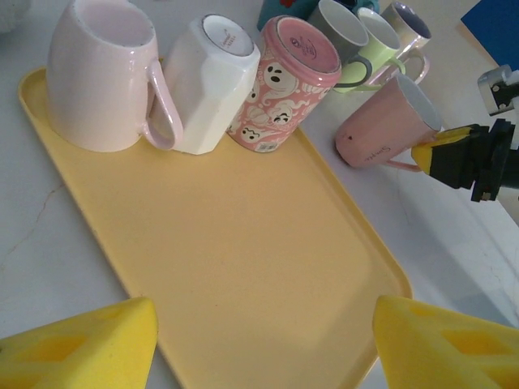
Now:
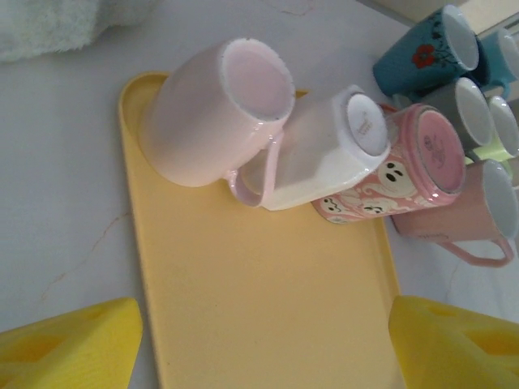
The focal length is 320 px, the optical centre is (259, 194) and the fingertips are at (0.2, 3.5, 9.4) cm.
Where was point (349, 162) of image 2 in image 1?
[223, 67]
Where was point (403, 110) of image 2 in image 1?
[265, 25]
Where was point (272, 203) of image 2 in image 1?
[191, 144]
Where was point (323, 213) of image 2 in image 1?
[249, 145]
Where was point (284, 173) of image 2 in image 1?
[185, 110]
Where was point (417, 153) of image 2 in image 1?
[285, 50]
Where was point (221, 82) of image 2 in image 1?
[79, 24]
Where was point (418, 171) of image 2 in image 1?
[291, 62]
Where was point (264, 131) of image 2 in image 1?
[139, 58]
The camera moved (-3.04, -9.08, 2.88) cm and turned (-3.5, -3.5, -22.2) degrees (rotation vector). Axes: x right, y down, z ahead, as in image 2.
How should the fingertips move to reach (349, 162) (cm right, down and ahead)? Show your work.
Same point in image 1: (223, 67)
Lens distortion: small
Without the rotation = (223, 67) rotated by (3.5, 3.5, 22.2) degrees = (297, 44)
Shift in y = 44 − 162 = -118 px
Pixels from centre = 44 − 194 = -150 px
Depth = (focal length × move down − pixels from centre × move ahead) ÷ shift = (320 × (-9.08) − (-150) × 2.88) ÷ (-118) = (-2905.6 − (-432)) ÷ (-118) = -2473.6 ÷ (-118) = 21.0 cm
Right of the camera = (x − centre x) × depth ÷ focal length = (349 − 259) × 21.0 ÷ 320 = 5.9 cm
Down from the camera = (y − centre y) × depth ÷ focal length = (162 − 194) × 21.0 ÷ 320 = -2.1 cm
Offset = (right, down, depth) − fingertips = (5.9, -2.1, 21.0) − (0.2, 3.5, 9.4) = (5.7, -5.6, 11.6) cm
Would closing now pinch that exact spot? no
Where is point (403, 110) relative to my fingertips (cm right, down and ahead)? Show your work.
Same point in image 1: (265, 25)
Lens distortion: small
Without the rotation = (265, 25) rotated by (3.5, 3.5, 22.2) degrees = (355, 17)
Shift in y = 17 − 110 = -93 px
Pixels from centre = 17 − 194 = -177 px
Depth = (focal length × move down − pixels from centre × move ahead) ÷ shift = (320 × (-9.08) − (-177) × 2.88) ÷ (-93) = (-2905.6 − (-509.76)) ÷ (-93) = -2395.84 ÷ (-93) = 25.8 cm
Right of the camera = (x − centre x) × depth ÷ focal length = (403 − 259) × 25.8 ÷ 320 = 11.6 cm
Down from the camera = (y − centre y) × depth ÷ focal length = (110 − 194) × 25.8 ÷ 320 = -6.8 cm
Offset = (right, down, depth) − fingertips = (11.6, -6.8, 25.8) − (0.2, 3.5, 9.4) = (11.4, -10.3, 16.4) cm
Would closing now pinch that exact spot? no
